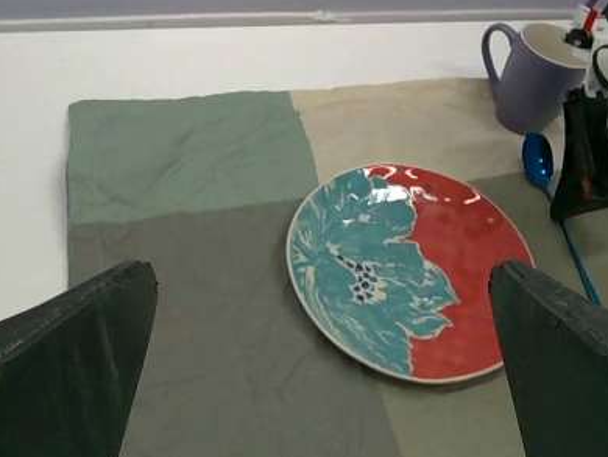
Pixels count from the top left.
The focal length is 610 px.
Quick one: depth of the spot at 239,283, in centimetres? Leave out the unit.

48.1

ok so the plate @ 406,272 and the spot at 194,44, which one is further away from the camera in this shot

spot at 194,44

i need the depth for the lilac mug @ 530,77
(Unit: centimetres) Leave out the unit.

59.3

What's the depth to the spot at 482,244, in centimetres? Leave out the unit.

53.5

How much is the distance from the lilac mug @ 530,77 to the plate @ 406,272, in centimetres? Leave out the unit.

25.1

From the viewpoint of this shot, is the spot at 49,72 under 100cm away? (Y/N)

Y

